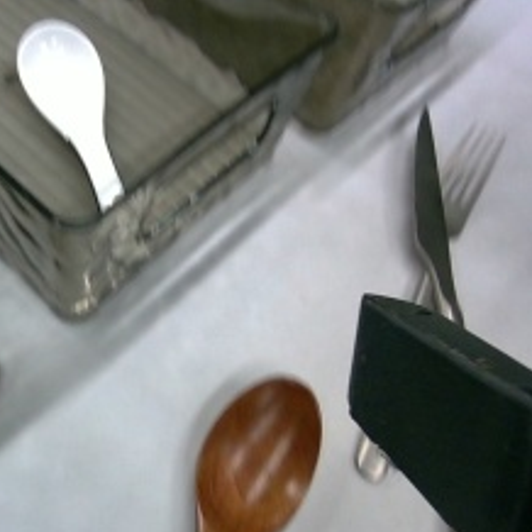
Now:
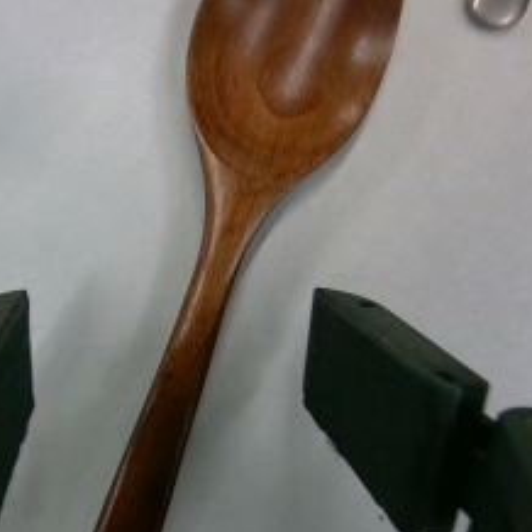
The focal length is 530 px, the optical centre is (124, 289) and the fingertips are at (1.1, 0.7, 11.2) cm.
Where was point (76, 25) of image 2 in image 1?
[137, 411]
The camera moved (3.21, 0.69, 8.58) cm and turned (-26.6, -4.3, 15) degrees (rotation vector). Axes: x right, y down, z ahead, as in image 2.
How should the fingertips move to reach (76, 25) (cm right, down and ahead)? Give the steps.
Same point in image 1: (137, 411)
Lens distortion: small
Without the rotation = (137, 411) rotated by (26.6, 4.3, -15) degrees = (176, 150)
Disparity in y = 150 - 25 = 125 px
Pixels from centre = 150 - 289 = -139 px
Depth = (focal length × move down - pixels from centre × move ahead) / disparity = (530 × 0.69 - (-139) × 8.58) / 125 = (365.7 - (-1192.62)) / 125 = 1558.32 / 125 = 12.5 cm
Right of the camera = (x - centre x) × depth / focal length = (76 - 124) × 12.5 / 530 = -1.1 cm
Down from the camera = (y - centre y) × depth / focal length = (25 - 289) × 12.5 / 530 = -6.2 cm
From the fingertips = (right, down, depth) - fingertips = (-1.1, -6.2, 12.5) - (1.1, 0.7, 11.2) = (-2.2, -6.9, 1.3) cm
Is that point where the fingertips would close? no
